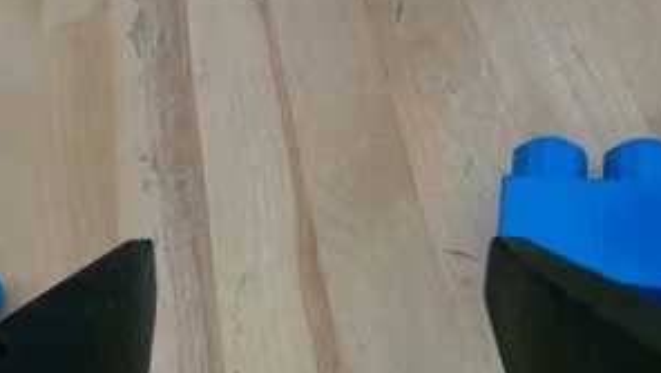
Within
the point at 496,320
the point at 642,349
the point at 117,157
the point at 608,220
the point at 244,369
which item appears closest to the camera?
the point at 642,349

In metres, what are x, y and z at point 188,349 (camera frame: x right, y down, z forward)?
(-0.060, 0.068, 0.304)

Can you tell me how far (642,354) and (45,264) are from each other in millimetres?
315

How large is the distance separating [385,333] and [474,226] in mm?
56

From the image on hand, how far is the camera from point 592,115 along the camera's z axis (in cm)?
30.7

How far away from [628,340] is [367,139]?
25.5 centimetres

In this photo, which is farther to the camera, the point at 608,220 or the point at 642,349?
the point at 608,220

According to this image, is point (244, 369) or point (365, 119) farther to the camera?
point (365, 119)

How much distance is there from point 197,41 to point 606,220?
0.734ft

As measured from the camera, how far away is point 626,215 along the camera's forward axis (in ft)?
0.836

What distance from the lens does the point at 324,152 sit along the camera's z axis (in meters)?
0.330

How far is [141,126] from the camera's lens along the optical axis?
0.363 metres

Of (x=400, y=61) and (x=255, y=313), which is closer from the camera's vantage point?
(x=255, y=313)

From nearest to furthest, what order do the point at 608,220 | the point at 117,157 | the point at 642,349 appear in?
the point at 642,349 < the point at 608,220 < the point at 117,157

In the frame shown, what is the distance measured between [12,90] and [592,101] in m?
0.306

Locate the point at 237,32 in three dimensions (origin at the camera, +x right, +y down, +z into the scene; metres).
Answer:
(-0.050, -0.082, 0.375)

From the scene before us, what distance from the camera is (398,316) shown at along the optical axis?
289 mm

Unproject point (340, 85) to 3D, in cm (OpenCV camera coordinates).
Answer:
(0.4, -4.8, 34.5)

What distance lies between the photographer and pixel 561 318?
88 millimetres

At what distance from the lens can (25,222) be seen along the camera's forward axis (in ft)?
1.163

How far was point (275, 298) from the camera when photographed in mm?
305

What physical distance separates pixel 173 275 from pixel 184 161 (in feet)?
0.191

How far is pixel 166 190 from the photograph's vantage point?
342 millimetres
